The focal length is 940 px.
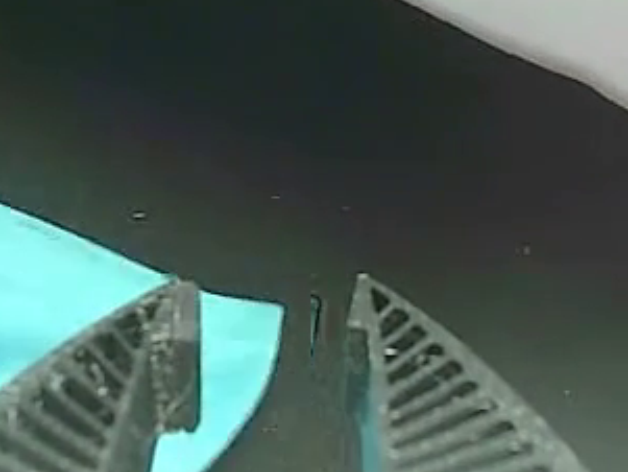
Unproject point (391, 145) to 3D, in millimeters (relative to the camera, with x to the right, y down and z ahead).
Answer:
(26, -30, 318)

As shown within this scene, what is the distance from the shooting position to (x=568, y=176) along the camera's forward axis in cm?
33.9

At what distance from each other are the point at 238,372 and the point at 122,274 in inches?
1.70

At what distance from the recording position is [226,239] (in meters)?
0.287

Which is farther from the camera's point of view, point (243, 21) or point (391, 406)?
point (243, 21)

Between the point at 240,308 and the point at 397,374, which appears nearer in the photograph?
the point at 397,374

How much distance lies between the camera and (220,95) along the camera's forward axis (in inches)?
11.87

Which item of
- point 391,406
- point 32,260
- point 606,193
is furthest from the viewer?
point 606,193

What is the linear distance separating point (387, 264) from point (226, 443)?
0.076 metres

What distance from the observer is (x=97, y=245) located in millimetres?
271

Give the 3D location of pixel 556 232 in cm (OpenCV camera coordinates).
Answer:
(8.1, -0.1, 32.9)

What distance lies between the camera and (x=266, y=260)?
0.289 m

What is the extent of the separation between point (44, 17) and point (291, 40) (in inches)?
3.24

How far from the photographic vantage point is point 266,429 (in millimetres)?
273

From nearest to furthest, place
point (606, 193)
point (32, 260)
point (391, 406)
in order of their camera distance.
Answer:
point (391, 406)
point (32, 260)
point (606, 193)

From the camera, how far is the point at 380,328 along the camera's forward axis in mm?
123

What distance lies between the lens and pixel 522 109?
342 millimetres

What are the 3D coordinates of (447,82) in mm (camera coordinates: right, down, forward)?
(47, -54, 334)

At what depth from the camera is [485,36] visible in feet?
1.156

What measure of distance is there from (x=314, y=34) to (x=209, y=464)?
14.6cm

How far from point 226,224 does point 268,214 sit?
0.046 feet

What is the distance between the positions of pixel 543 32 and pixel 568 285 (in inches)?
3.60
